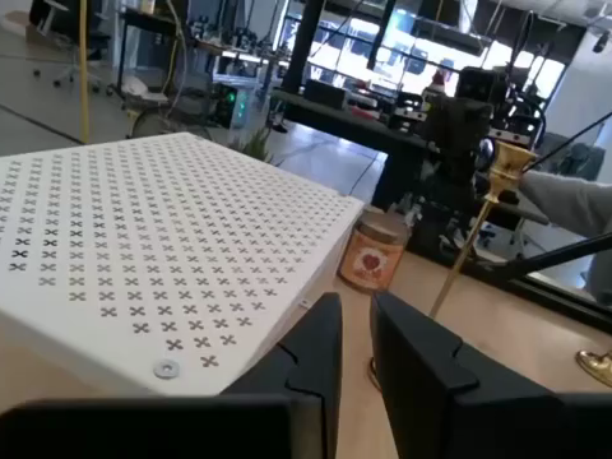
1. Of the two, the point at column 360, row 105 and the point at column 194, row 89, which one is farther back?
point at column 194, row 89
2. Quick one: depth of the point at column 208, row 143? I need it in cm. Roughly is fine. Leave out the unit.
44
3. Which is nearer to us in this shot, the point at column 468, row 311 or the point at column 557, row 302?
point at column 468, row 311
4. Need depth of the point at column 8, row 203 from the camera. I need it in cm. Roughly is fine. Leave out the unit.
22
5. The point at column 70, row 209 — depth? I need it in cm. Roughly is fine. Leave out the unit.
23
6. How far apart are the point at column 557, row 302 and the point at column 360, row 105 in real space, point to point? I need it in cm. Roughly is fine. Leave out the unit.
78
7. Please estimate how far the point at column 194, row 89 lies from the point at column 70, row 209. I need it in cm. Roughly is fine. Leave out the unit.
420
